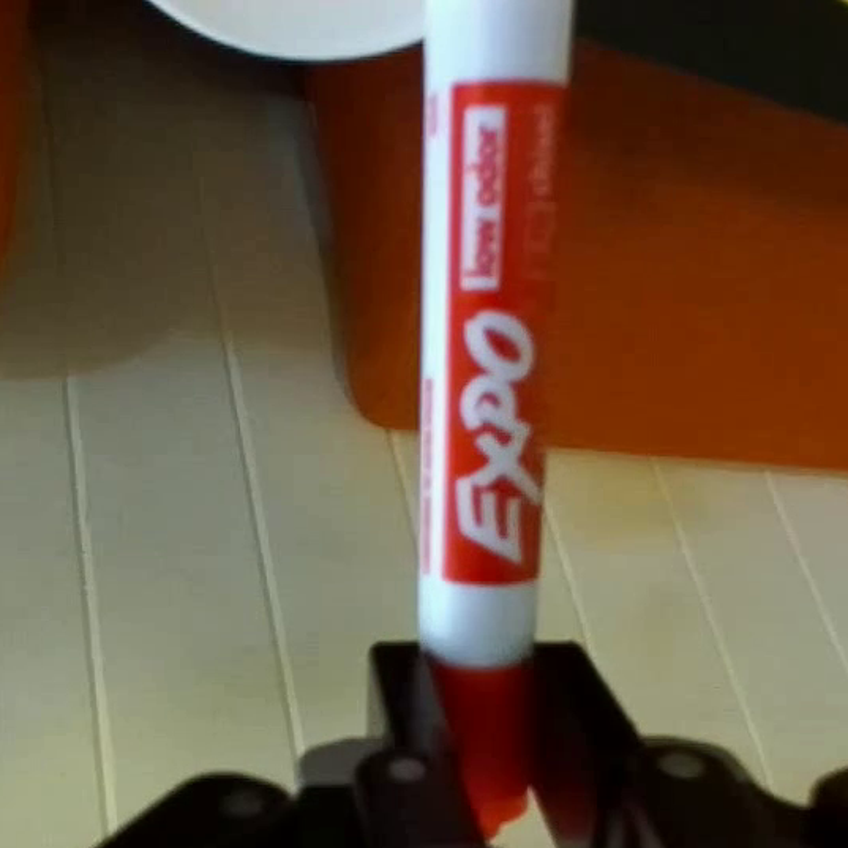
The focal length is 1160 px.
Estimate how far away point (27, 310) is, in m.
0.552
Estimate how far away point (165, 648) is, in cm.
48.6
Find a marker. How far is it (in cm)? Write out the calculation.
Pixel: (468, 621)
Edges: (422, 412), (542, 418)
Apparent size = √((542 - 422)² + (418 - 412)²) = 120 px
Physical size ≈ 1.5 cm
Depth = focal length × physical size / apparent size = 1160 × 1.5 / 120 = 14.5 cm
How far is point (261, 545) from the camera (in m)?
0.527
